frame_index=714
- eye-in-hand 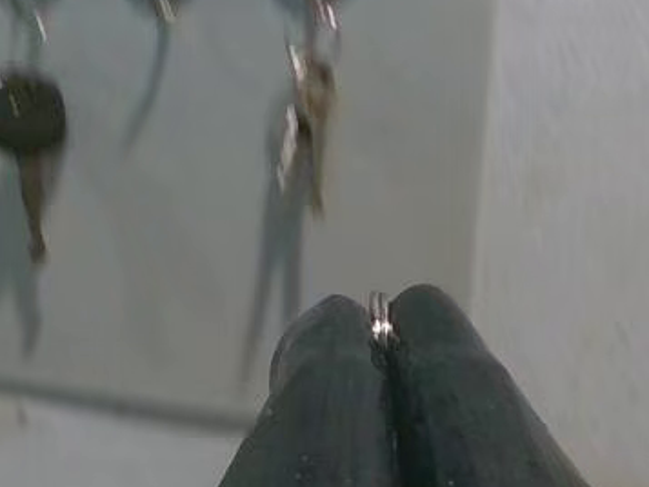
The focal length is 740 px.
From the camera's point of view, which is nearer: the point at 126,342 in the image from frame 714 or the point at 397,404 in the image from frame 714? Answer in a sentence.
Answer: Of the point at 126,342 in the image from frame 714 and the point at 397,404 in the image from frame 714, the shallower in depth is the point at 397,404 in the image from frame 714.
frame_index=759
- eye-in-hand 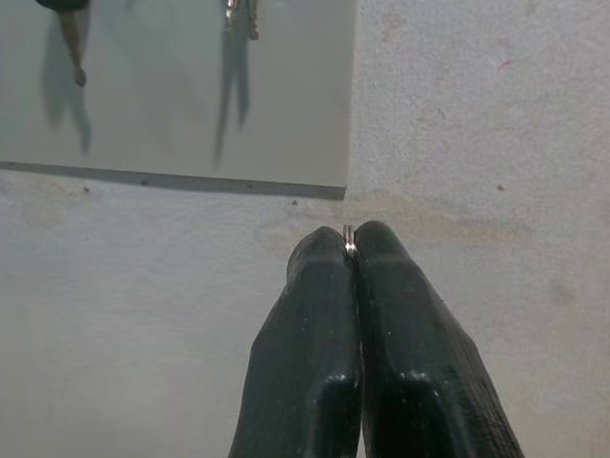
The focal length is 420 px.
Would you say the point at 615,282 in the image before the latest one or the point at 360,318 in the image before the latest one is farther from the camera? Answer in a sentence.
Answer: Of the point at 615,282 in the image before the latest one and the point at 360,318 in the image before the latest one, the one farther from the camera is the point at 615,282 in the image before the latest one.
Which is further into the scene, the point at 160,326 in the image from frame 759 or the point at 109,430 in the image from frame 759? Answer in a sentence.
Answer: Ranking the point at 160,326 in the image from frame 759 and the point at 109,430 in the image from frame 759 by depth, the farther comes out as the point at 109,430 in the image from frame 759.
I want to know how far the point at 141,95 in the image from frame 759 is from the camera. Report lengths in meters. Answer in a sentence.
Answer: The point at 141,95 in the image from frame 759 sits 0.288 meters from the camera.
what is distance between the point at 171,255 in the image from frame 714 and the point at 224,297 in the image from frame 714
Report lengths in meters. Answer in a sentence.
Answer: Measured in 3D, the distance from the point at 171,255 in the image from frame 714 to the point at 224,297 in the image from frame 714 is 0.030 meters.
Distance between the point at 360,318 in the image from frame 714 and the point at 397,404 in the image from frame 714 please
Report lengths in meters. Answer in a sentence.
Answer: Between the point at 360,318 in the image from frame 714 and the point at 397,404 in the image from frame 714, the distance is 0.016 meters.
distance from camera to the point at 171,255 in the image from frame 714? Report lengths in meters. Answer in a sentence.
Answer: Along the camera's viewing axis, the point at 171,255 in the image from frame 714 is 0.318 meters out.
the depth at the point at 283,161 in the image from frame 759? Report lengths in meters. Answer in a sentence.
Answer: Measured from the camera, the point at 283,161 in the image from frame 759 is 0.285 meters away.
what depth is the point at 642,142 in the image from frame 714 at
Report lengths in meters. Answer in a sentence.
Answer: The camera is separated from the point at 642,142 in the image from frame 714 by 0.269 meters.
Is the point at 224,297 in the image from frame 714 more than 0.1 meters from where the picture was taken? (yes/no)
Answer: Yes
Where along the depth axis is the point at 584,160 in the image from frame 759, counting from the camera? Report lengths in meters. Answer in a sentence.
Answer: The z-distance from the camera to the point at 584,160 in the image from frame 759 is 0.250 meters.
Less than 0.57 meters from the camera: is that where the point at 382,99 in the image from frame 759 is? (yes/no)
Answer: Yes
